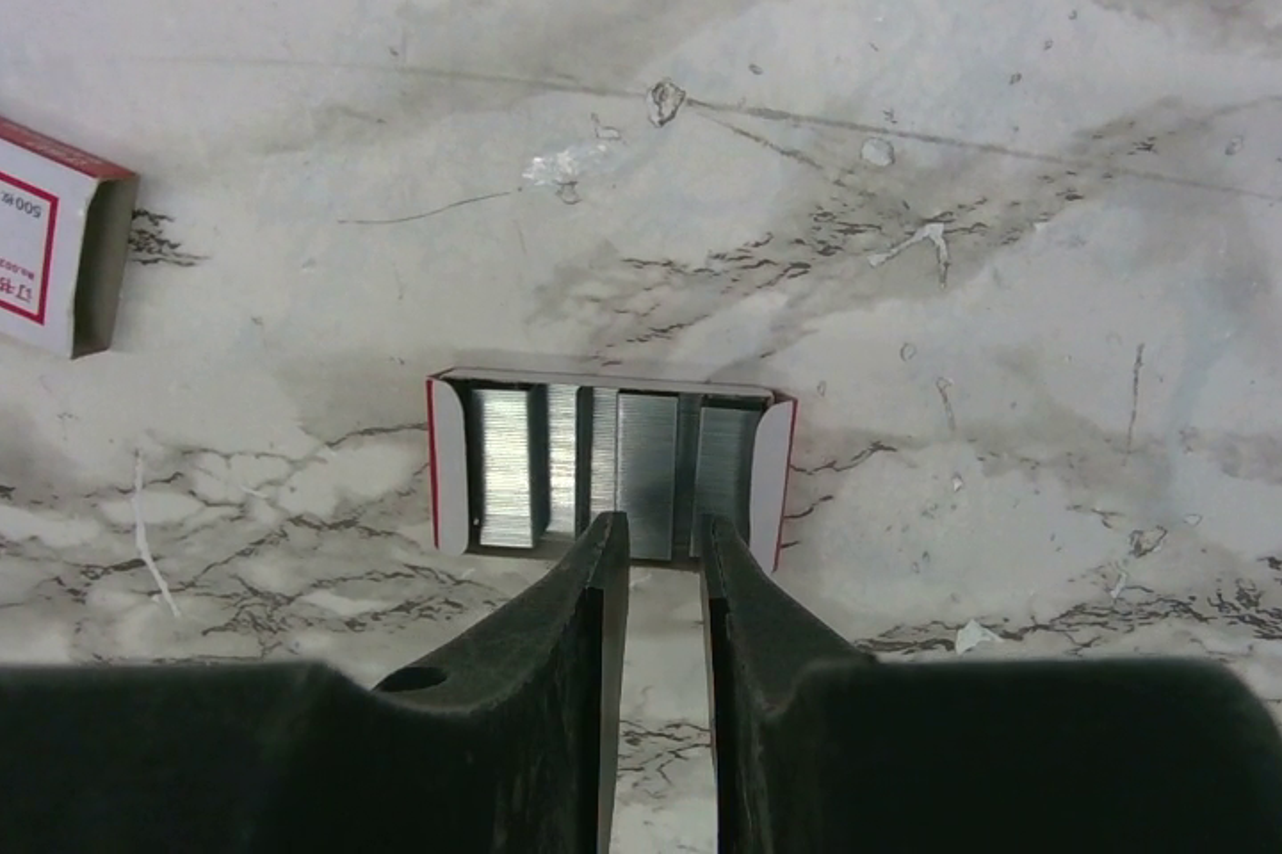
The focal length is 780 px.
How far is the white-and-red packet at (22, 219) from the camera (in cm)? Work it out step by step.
Physical span ≈ 4.0 cm
Opposite edges: (2, 331), (38, 133)
Span in the image = √((38 - 2)² + (331 - 133)²) = 201 px
Distance = focal length · physical span / span in the image = 780 · 4.0 / 201 = 15.5 cm
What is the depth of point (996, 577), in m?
0.172
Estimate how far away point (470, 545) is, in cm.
16.6
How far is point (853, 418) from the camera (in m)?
0.163
